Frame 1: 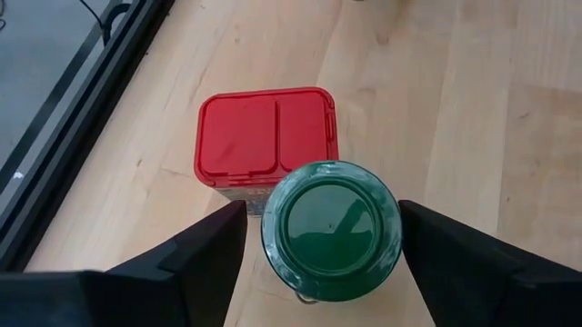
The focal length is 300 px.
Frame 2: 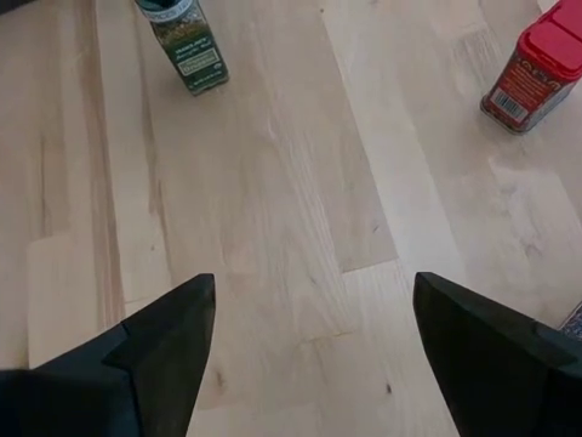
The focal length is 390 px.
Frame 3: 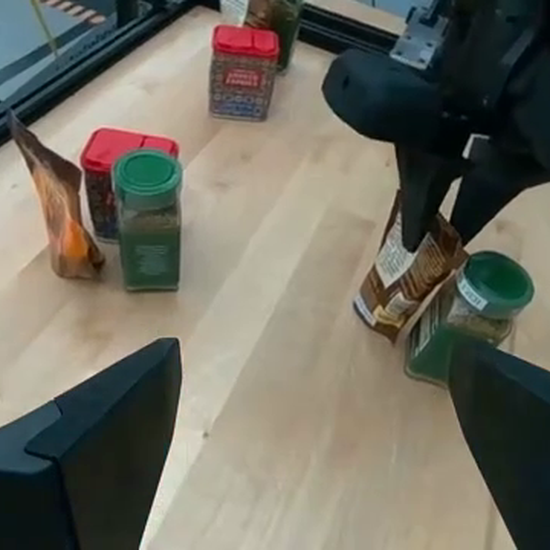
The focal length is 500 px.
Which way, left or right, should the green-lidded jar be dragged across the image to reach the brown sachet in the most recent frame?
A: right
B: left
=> A
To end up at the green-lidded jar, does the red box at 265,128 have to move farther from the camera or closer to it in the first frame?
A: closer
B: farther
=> A
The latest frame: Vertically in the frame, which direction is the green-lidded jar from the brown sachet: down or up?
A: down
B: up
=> B
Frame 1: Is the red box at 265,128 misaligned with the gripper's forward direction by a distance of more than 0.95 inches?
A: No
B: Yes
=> B
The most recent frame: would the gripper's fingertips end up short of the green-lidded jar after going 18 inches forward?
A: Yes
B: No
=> B
